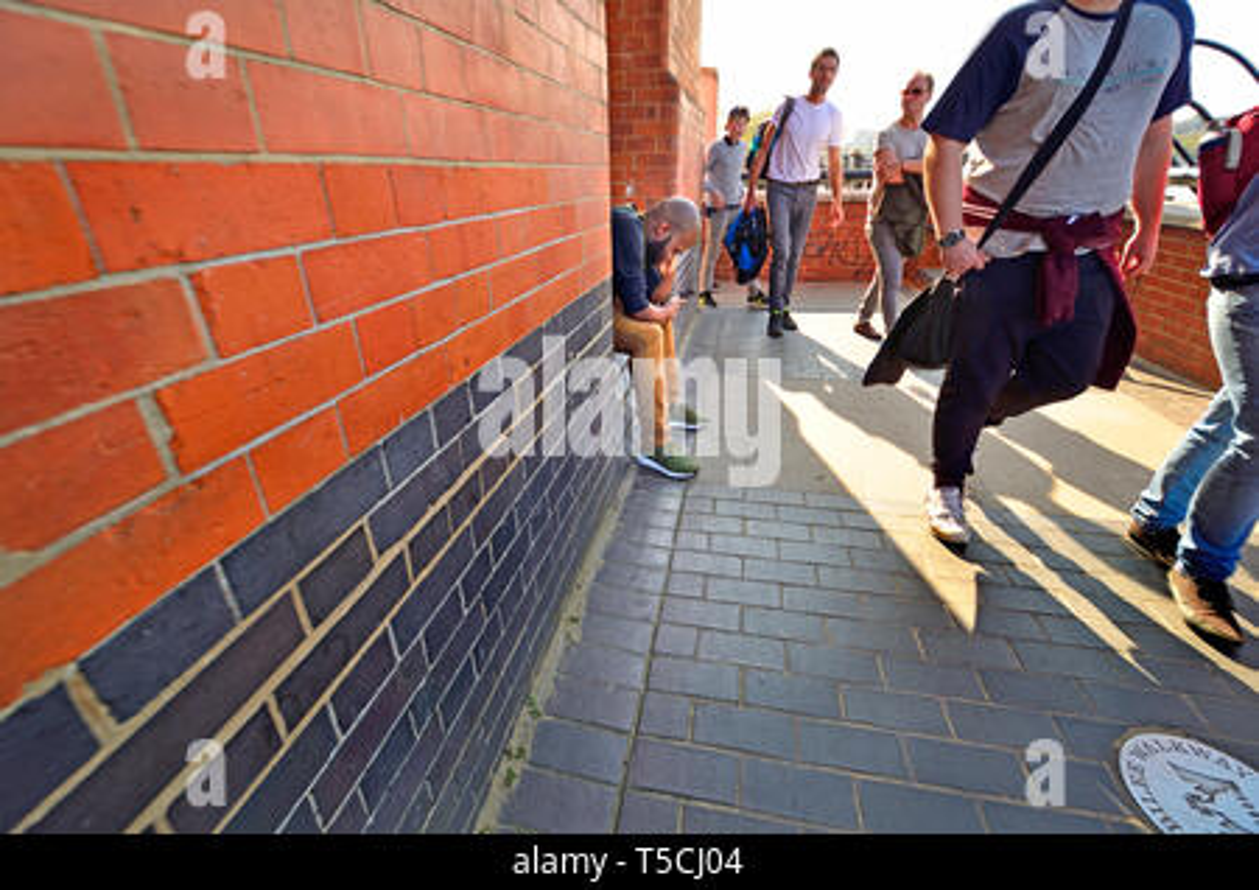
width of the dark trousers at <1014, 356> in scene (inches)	17.9
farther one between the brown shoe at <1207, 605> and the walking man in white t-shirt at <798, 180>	walking man in white t-shirt
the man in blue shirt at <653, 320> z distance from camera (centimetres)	269.5
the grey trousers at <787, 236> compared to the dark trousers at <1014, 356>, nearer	dark trousers
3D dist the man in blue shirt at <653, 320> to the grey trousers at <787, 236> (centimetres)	195.3
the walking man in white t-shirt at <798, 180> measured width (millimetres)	541
